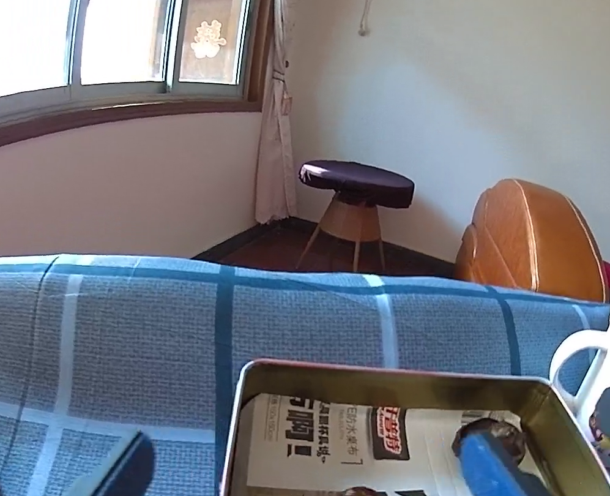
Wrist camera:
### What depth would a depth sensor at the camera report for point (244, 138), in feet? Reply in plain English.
6.9ft or so.

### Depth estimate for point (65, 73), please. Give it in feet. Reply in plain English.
I'd say 3.4ft.

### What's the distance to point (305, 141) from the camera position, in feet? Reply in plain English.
Roughly 8.0ft.

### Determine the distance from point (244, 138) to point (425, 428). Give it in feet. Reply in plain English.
It comes to 6.8ft.

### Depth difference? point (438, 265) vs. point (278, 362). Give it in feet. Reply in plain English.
7.1ft farther.

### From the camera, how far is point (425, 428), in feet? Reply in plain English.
Roughly 0.7ft.

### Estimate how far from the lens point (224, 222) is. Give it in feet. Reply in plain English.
6.9ft or so.

